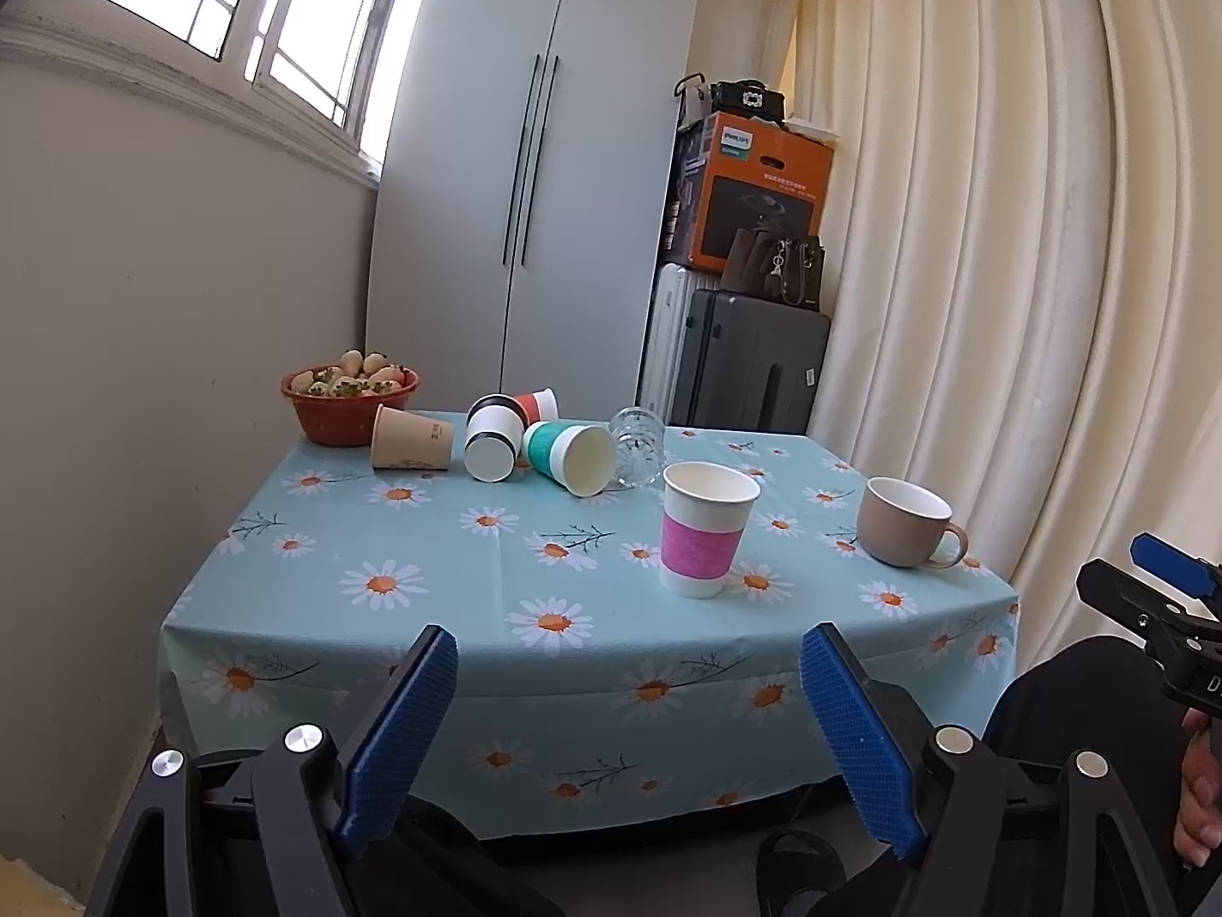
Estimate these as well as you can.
ok so the tan mug @ (904, 522) and the pink-banded paper cup @ (708, 499), which one is further away from the camera in this shot
The tan mug.
For a 0.9 inches opening, is the tan cup @ (408, 441) narrow enough? (Y/N)
N.
How long is the pink-banded paper cup @ (708, 499), measured along its longest visible side (inches)?
4.2 inches.
Grasp planning: width of the pink-banded paper cup @ (708, 499) (inches)?
2.3 inches.
i need the depth for the tan cup @ (408, 441)
Answer in inches.
20.3 inches.
What's the distance from my viewpoint to the daisy-print cloth (inches)?
14.1 inches.
